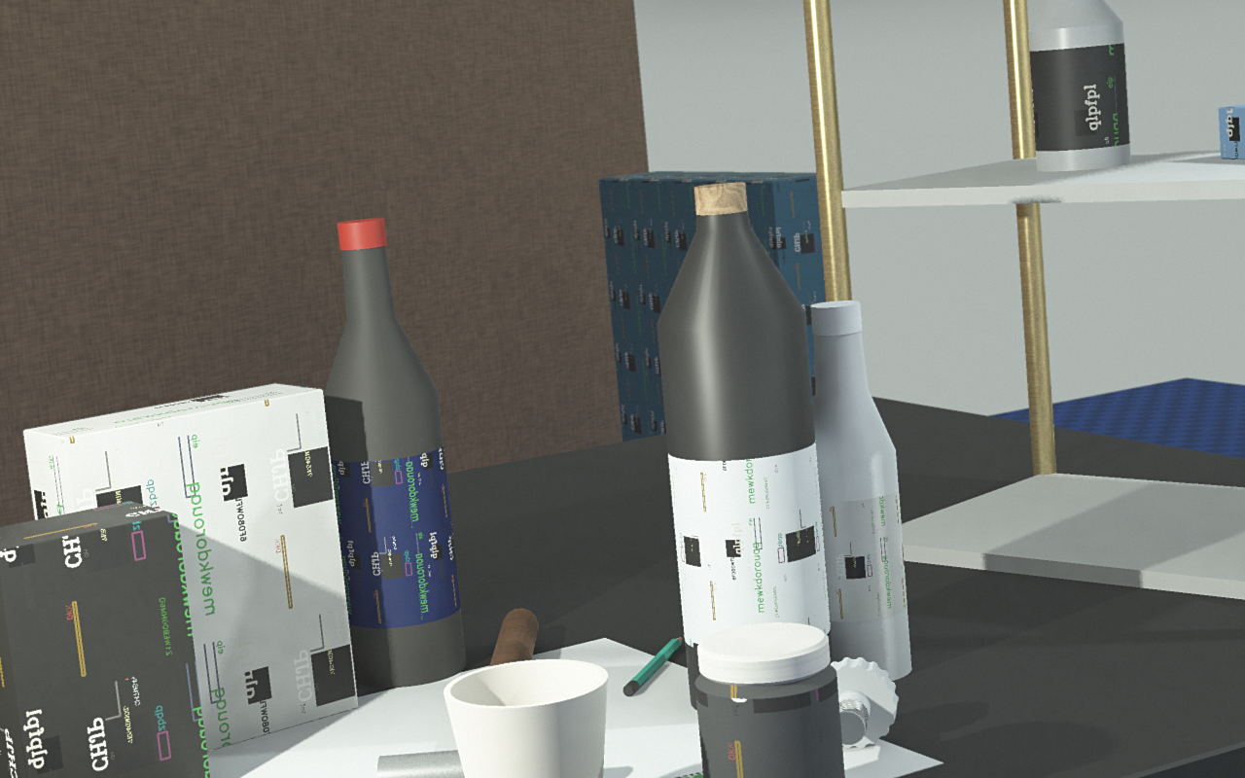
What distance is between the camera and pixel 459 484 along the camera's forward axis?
2112 millimetres

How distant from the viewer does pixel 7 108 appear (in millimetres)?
4397

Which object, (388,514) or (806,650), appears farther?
(388,514)

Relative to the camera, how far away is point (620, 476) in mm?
2082

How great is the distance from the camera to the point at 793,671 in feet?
3.545

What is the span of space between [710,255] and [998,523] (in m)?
0.506

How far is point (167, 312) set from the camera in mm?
4779

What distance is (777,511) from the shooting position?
4.200 ft

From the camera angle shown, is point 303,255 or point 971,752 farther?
point 303,255

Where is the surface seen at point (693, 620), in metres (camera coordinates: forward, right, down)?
(1.310, 0.042, 0.138)

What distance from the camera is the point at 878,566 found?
133.6cm

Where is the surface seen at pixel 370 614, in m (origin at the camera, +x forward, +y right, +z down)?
(1.429, -0.163, 0.146)

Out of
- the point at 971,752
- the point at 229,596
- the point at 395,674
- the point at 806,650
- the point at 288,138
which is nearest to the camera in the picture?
the point at 806,650

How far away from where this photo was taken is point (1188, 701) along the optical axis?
125.7cm

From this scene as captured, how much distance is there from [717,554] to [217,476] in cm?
30.3

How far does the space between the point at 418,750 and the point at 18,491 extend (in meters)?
3.316

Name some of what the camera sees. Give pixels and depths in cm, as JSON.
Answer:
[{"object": "bolt", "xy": [864, 701], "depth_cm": 121.0}, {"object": "pencil", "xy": [652, 667], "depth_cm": 140.2}]

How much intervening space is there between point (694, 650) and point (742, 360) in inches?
7.11
